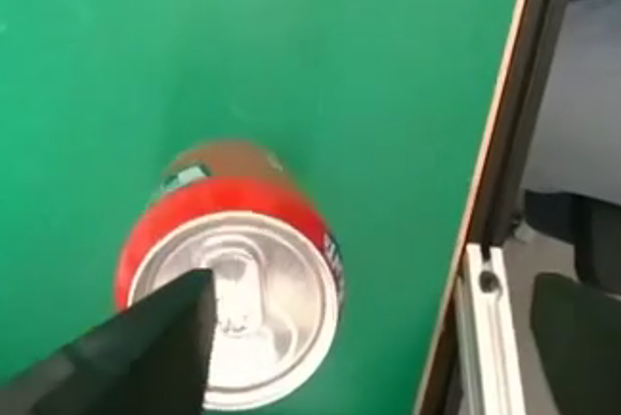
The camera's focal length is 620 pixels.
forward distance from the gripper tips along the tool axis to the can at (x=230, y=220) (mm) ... 47
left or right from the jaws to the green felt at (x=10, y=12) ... left
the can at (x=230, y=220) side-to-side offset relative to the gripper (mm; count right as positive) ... -33
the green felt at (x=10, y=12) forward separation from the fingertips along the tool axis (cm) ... 16
